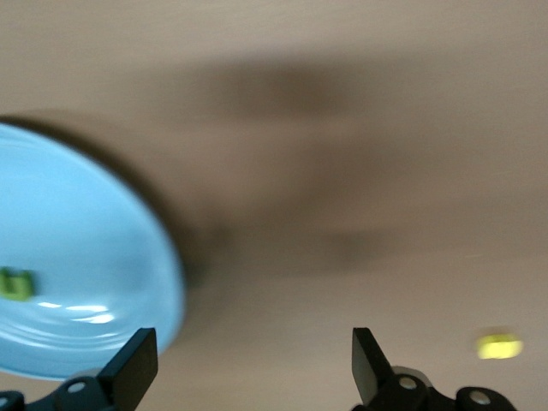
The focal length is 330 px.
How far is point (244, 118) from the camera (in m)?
0.182
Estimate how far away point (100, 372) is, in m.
0.114
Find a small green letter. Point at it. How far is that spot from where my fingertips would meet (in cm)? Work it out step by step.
Where the fingertips would meet: pixel (255, 334), depth ≈ 16.4 cm
Small green letter: pixel (14, 282), depth ≈ 22.5 cm
Ahead = object depth - fingertip depth = 22.5 - 16.4 = 6.1 cm
Right of the fingertips ≈ -16.9 cm
Down from the fingertips ≈ -1.2 cm
Distance = √(ahead² + right² + down²) = √(6.1² + (-16.9)² + (-1.2)²) = 18.0 cm
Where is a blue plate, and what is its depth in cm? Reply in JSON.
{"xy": [77, 256], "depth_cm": 21.9}
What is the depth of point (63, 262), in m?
0.221
